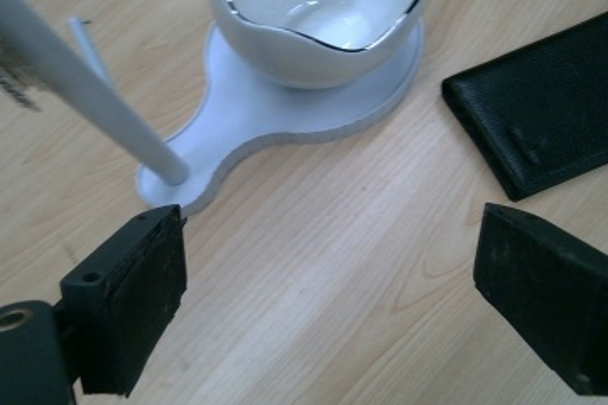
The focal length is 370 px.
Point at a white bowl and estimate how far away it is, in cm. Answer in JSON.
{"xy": [313, 43], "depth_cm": 19.0}
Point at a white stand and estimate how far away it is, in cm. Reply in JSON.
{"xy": [257, 113], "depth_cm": 26.4}
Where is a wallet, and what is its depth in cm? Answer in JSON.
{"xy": [548, 105], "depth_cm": 22.9}
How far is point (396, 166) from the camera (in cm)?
24.7
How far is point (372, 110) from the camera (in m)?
0.25
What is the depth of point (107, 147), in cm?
29.0
